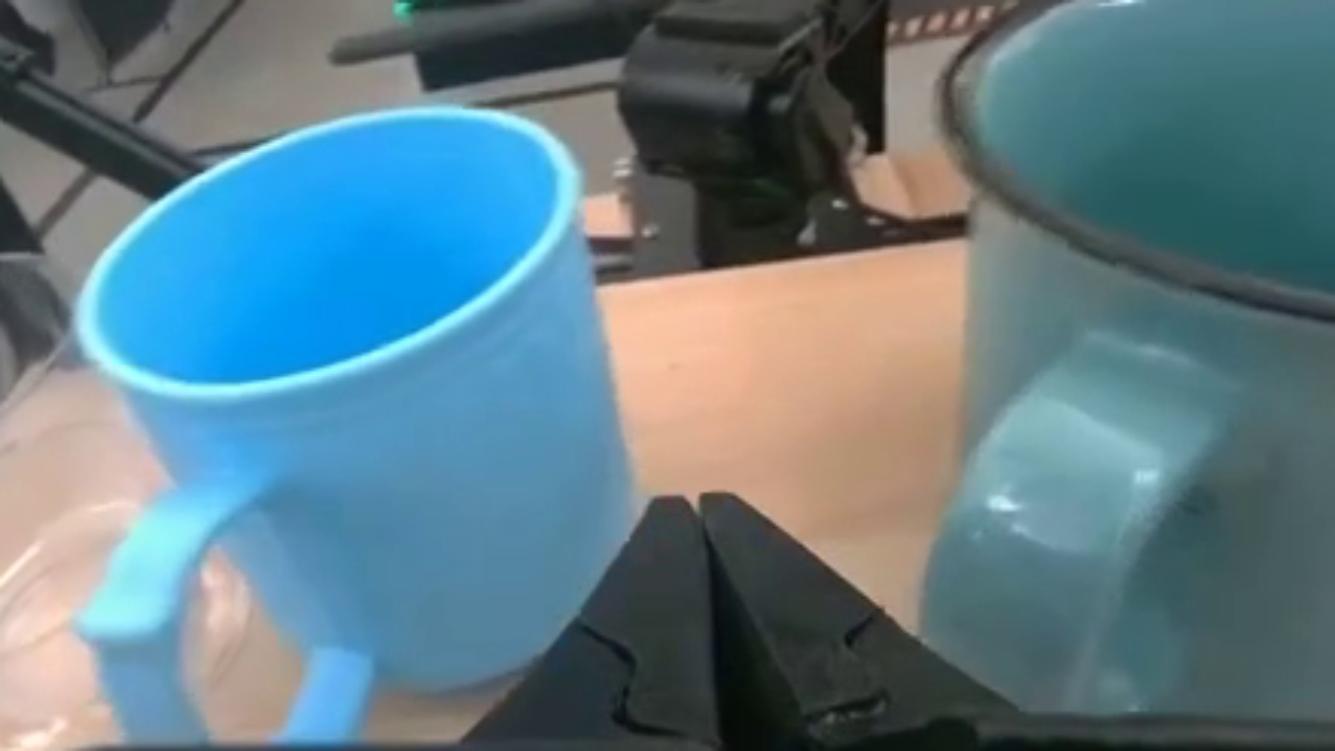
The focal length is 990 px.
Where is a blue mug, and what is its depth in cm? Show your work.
Location: (342, 317)
Opposite edges: (283, 142), (376, 678)
Size in the image = √((376 − 283)² + (678 − 142)²) = 544 px
True size ≈ 10.4 cm
Distance = focal length × true size ÷ size in the image = 990 × 10.4 ÷ 544 = 18.9 cm
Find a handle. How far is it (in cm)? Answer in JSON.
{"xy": [1099, 448], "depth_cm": 12.0}
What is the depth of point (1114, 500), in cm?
11.6
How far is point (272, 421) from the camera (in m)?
0.136
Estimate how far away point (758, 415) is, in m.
0.243
